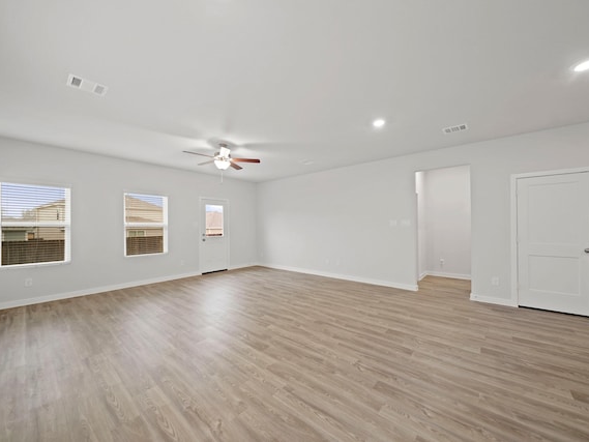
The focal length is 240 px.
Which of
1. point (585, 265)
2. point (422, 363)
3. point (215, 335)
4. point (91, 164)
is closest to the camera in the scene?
point (422, 363)

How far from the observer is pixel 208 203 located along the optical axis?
22.3 ft

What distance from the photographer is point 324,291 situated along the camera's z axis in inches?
193

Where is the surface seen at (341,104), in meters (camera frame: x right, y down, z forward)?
(0.57, -1.44, 2.91)

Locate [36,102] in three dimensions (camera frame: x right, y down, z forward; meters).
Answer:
(-3.11, -1.42, 2.77)

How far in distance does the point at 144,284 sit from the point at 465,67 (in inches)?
263

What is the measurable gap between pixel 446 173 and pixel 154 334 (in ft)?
23.1

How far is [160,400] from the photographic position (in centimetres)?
184

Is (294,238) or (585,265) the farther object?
(294,238)

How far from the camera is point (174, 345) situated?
8.81 ft

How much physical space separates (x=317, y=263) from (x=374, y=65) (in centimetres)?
508

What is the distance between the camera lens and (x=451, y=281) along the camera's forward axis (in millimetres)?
5726

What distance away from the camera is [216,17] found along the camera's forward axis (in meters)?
1.67

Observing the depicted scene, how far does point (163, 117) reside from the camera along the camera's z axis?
10.3 ft

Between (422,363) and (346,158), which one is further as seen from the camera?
(346,158)

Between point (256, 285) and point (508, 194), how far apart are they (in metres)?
5.05

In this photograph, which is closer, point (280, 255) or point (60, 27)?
point (60, 27)

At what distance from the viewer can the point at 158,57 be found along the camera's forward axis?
6.73 feet

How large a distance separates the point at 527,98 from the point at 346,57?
2.40 m

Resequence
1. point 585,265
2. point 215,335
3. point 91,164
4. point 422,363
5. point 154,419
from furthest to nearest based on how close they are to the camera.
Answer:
point 91,164, point 585,265, point 215,335, point 422,363, point 154,419

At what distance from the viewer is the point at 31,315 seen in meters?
3.55

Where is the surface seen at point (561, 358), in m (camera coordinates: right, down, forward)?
(2.69, 1.39, 2.45)

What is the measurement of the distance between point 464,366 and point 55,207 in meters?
6.66
